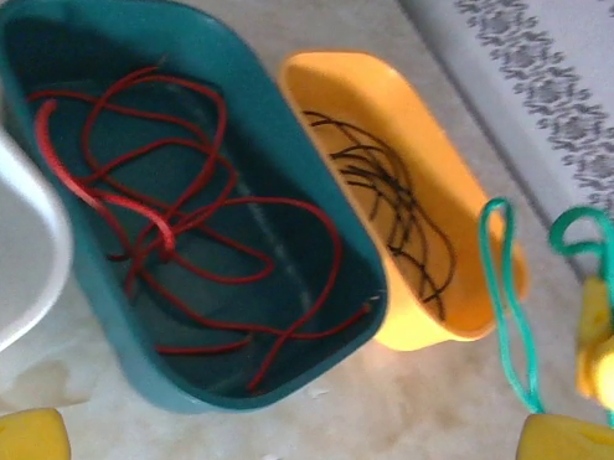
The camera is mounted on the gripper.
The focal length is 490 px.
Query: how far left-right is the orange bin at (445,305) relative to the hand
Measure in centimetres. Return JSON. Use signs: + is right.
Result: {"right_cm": 13.0}
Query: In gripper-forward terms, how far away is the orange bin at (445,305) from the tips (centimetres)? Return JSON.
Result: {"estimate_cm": 28.6}
